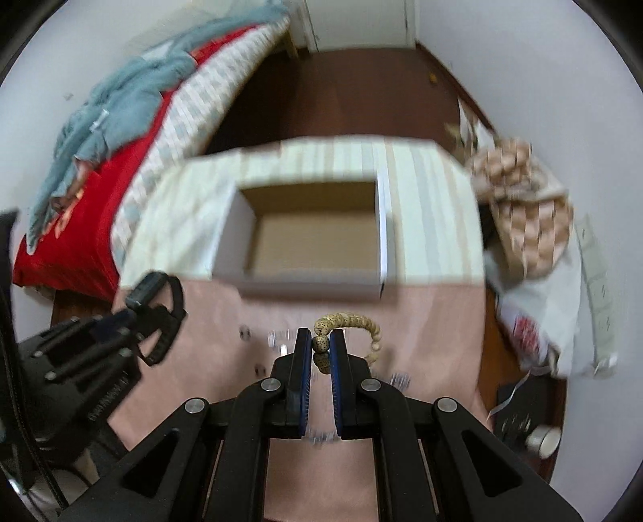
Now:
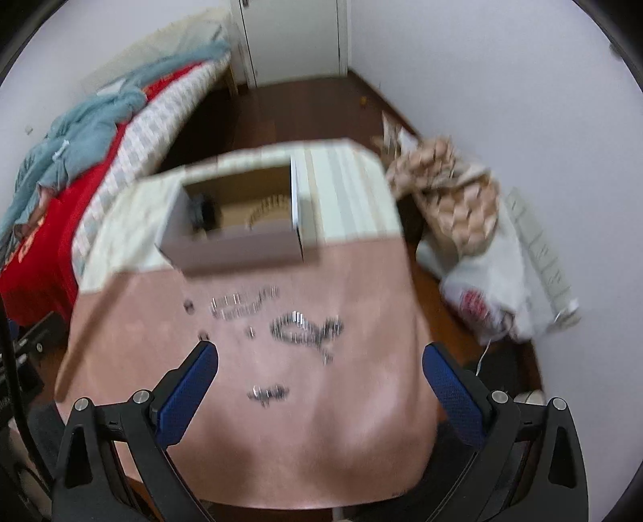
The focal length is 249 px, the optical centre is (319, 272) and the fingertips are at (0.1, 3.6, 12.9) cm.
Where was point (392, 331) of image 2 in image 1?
[455, 394]
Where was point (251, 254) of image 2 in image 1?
[322, 290]
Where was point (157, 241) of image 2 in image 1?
[211, 264]
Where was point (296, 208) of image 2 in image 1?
[385, 254]
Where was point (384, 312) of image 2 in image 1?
[452, 373]
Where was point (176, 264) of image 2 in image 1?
[232, 283]
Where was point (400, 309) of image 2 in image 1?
[467, 371]
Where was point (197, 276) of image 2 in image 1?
[255, 299]
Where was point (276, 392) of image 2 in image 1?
[330, 438]
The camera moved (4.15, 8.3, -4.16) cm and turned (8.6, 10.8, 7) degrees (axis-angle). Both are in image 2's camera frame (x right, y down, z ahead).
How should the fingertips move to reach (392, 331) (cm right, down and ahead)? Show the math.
In image 1: (455, 394)
Lens distortion: too large to triangulate
Estimated depth: about 26.9 cm
Right of the camera: about 8.3 cm
Down from the camera: about 6.7 cm
Offset = (right, down, depth) - fingertips = (8.3, 6.7, 26.9) - (0.1, 3.6, 12.9) = (8.2, 3.1, 14.0) cm
Would the fingertips close on that exact spot? no
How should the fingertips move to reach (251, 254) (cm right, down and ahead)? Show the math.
In image 1: (322, 290)
Lens distortion: small
Without the rotation = (322, 290) rotated by (-8.6, -10.8, -7) degrees = (279, 331)
Parallax in y = 331 - 254 = 77 px
Pixels from centre = 331 - 272 = 59 px
Depth = (focal length * move down - pixels from centre * move ahead) / parallax = (249 * 8.3 - 59 * (-4.16)) / 77 = (2066.7 - (-245.44)) / 77 = 2312.14 / 77 = 30.0 cm
Right of the camera: about -8.4 cm
Down from the camera: about -2.3 cm
Offset = (right, down, depth) - fingertips = (-8.4, -2.3, 30.0) - (0.1, 3.6, 12.9) = (-8.5, -5.9, 17.1) cm
Would the fingertips close on that exact spot? no
